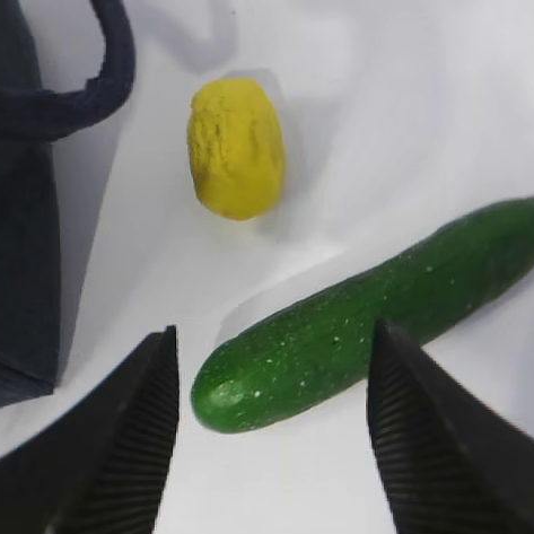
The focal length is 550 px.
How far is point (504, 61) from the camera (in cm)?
28.8
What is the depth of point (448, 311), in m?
0.217
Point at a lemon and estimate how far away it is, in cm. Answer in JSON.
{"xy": [237, 157], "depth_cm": 24.1}
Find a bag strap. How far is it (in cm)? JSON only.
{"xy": [54, 123], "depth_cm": 15.9}
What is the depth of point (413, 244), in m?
0.261
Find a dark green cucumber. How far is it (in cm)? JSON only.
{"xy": [303, 355], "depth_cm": 21.0}
